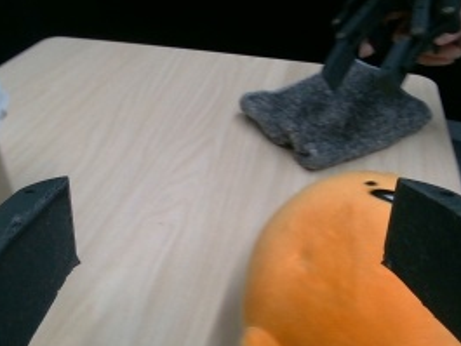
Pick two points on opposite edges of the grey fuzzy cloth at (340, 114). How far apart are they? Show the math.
Real span ~ 15.4 cm
Opposite edges: (267, 136), (407, 95)
Apparent span = sqrt((407 - 267)**2 + (136 - 95)**2) = 146 px
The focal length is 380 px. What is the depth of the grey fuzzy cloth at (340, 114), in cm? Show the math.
Depth = focal length * real span / apparent span = 380 * 15.4 / 146 = 40.1 cm
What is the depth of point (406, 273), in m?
0.092
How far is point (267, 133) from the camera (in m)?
0.387
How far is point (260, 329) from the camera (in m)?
0.166
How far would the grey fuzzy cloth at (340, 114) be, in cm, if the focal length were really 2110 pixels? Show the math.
Depth = focal length * real span / apparent span = 2110 * 15.4 / 146 = 222.6 cm
